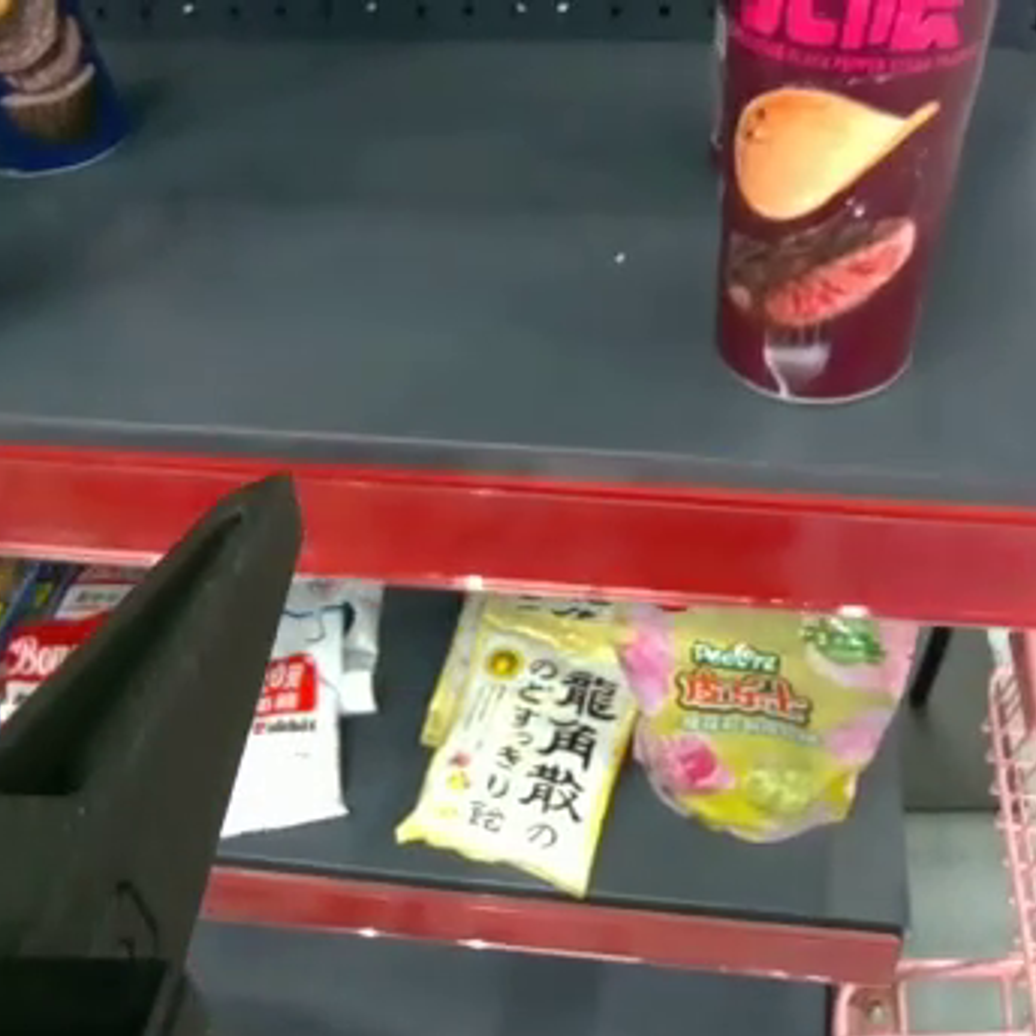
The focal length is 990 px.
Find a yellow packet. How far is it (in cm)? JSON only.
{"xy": [540, 739], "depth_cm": 68.5}
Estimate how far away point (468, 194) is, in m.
0.414
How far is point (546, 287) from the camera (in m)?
0.366
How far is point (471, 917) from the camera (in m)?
0.665
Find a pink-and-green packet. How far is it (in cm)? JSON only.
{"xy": [760, 709], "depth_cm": 57.9}
